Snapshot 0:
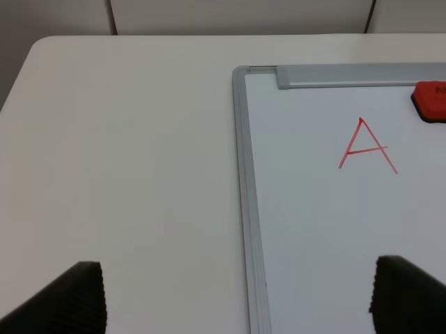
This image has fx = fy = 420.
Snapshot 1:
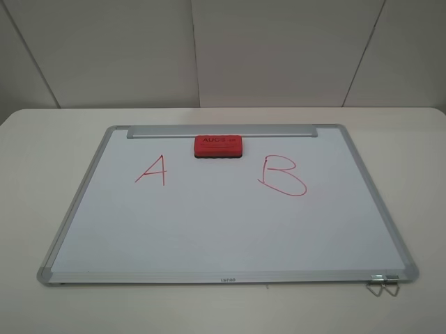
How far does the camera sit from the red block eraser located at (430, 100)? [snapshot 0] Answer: approx. 51.8 centimetres
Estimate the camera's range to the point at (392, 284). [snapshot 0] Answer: approx. 10.5 centimetres
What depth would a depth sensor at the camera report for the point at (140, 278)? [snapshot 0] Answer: approx. 38.0 centimetres
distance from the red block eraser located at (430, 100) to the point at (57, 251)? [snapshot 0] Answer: approx. 45.2 centimetres
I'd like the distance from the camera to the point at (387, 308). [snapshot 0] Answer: approx. 10.7 centimetres
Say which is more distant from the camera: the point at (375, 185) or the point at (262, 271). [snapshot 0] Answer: the point at (375, 185)
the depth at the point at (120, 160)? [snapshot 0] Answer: approx. 47.3 centimetres
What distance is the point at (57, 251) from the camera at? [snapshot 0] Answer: approx. 39.8 centimetres
